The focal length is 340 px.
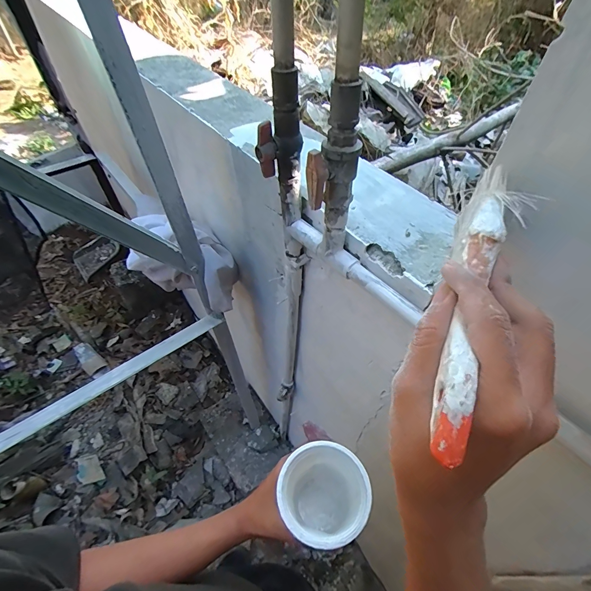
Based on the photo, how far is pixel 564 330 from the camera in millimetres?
258

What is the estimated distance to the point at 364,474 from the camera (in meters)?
0.331

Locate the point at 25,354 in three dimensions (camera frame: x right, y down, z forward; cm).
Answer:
(-158.7, 34.7, 197.1)

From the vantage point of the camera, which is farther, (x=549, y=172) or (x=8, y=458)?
(x=8, y=458)

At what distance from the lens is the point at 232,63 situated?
1.493 metres

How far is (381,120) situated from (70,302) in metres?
2.371

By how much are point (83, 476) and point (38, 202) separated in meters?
1.483

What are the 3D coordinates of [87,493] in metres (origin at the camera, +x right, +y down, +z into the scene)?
(-0.902, 0.861, 1.459)

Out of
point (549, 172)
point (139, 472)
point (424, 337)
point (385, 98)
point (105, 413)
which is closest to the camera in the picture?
point (424, 337)

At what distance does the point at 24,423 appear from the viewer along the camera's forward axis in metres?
0.648

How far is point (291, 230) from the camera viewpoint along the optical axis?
0.505 metres

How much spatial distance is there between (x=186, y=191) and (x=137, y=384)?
121.5 centimetres

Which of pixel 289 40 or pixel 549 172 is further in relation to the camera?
pixel 289 40

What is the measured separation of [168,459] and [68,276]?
1.649 meters

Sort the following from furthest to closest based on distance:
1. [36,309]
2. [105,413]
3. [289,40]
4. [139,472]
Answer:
[36,309]
[105,413]
[139,472]
[289,40]

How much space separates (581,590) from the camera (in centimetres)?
36.9

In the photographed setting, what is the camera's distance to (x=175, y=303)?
204.2cm

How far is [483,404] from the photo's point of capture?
0.153m

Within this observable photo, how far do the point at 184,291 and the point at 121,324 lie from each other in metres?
0.441

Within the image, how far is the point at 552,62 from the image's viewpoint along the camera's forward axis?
8.24 inches

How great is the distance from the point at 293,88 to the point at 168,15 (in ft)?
6.509

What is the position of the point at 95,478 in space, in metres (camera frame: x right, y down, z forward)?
(-0.886, 0.813, 1.490)

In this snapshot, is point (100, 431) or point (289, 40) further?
point (100, 431)
